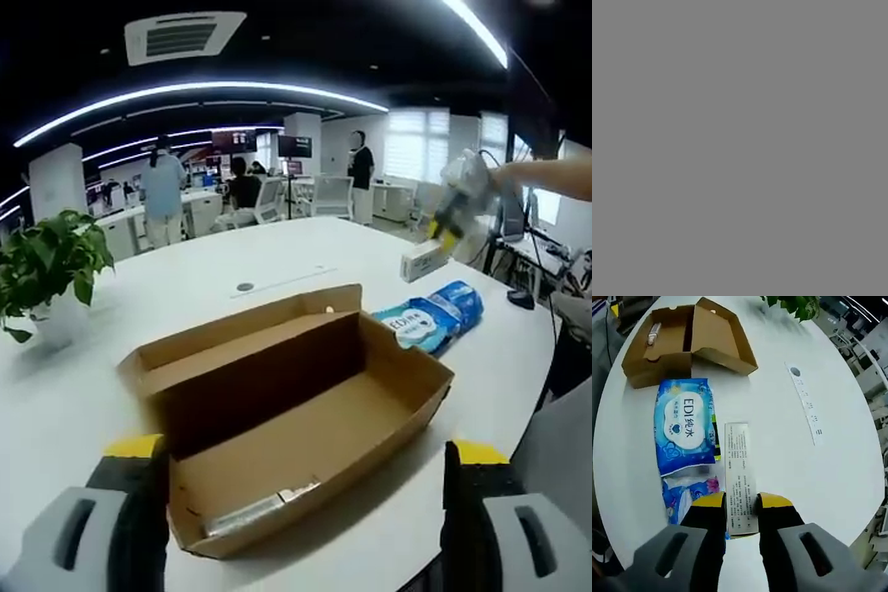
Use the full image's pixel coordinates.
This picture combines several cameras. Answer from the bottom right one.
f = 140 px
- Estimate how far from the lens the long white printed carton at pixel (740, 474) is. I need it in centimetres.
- It's roughly 12.0 centimetres from the lens.
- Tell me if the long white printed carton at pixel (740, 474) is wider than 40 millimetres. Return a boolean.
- False
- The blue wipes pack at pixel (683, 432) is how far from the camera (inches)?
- Around 8.7 inches.
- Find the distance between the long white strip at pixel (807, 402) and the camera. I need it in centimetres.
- It's roughly 37.0 centimetres from the lens.
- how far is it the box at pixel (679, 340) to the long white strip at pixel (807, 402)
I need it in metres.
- The distance is about 0.433 metres.
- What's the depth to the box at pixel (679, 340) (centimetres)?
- 32.2 centimetres from the camera.
